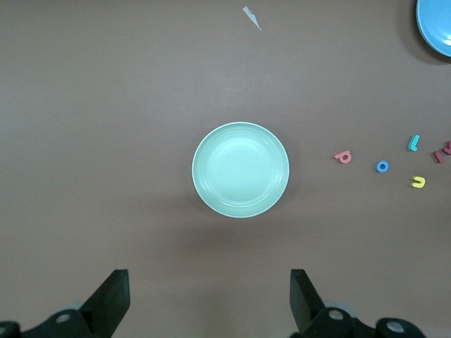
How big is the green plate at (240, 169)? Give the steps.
True span ~ 19.8 cm
Edges: (192, 170), (289, 170)
Apparent span = 289 - 192 = 97 px
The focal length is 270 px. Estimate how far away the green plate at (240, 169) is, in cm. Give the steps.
Depth = focal length * true span / apparent span = 270 * 19.8 / 97 = 55.1 cm
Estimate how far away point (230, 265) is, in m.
0.612
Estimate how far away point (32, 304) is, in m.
0.624
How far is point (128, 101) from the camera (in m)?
0.559
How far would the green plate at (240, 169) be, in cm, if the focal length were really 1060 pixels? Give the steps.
Depth = focal length * true span / apparent span = 1060 * 19.8 / 97 = 216.4 cm
